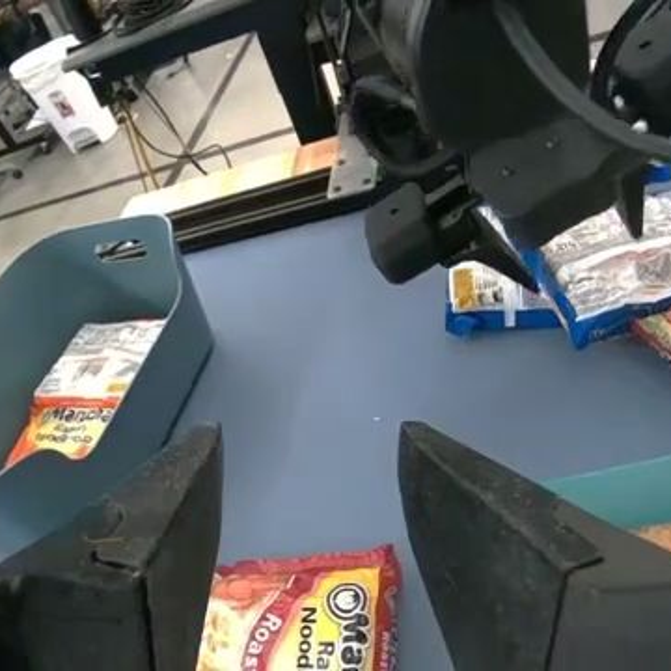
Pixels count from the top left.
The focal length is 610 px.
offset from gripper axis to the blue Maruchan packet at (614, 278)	20 centimetres right / 3 centimetres down
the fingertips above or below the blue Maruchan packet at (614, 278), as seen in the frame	below
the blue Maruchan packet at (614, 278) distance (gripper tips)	33 centimetres
